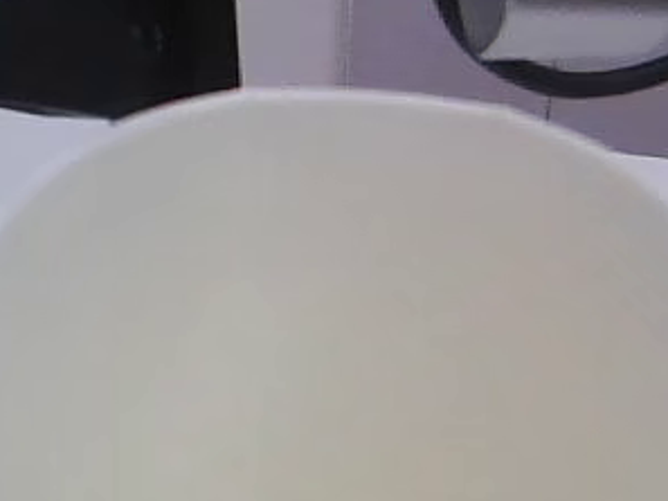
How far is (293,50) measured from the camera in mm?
1733

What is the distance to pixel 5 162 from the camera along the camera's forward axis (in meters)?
0.493

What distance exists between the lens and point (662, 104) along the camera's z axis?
1938 mm

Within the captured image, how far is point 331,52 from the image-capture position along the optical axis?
1.912 metres

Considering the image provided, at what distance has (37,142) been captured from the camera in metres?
0.515

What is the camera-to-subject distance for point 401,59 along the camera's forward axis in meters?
1.989
